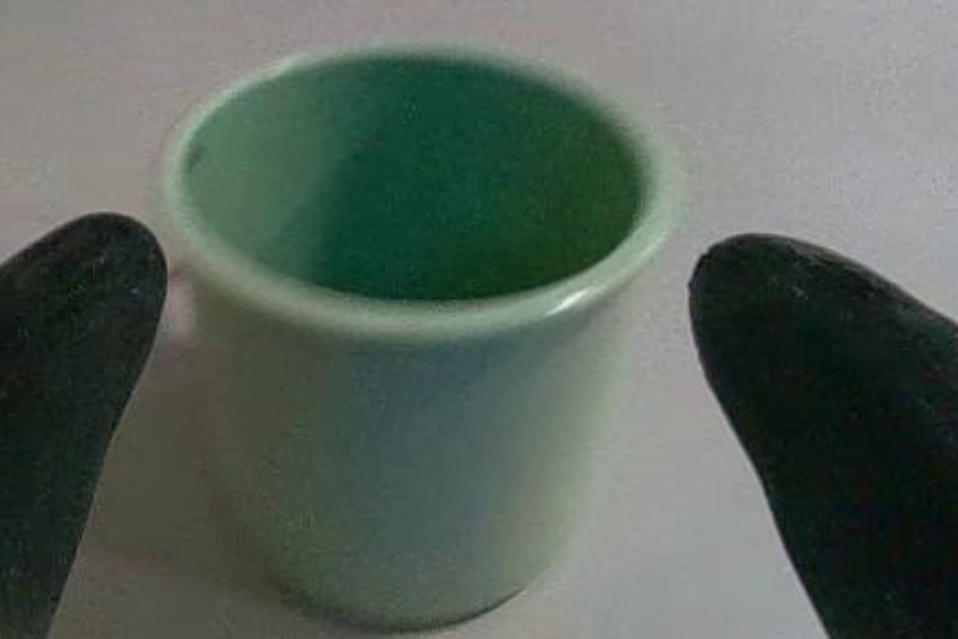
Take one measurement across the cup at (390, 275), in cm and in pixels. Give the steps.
Real span ~ 11.3 cm
Edge pixels: (282, 589), (468, 52)
Span in the image = sqrt((468 - 282)**2 + (589 - 52)**2) = 568 px
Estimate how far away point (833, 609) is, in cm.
8.1
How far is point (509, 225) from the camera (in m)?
0.191
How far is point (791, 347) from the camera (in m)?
0.085
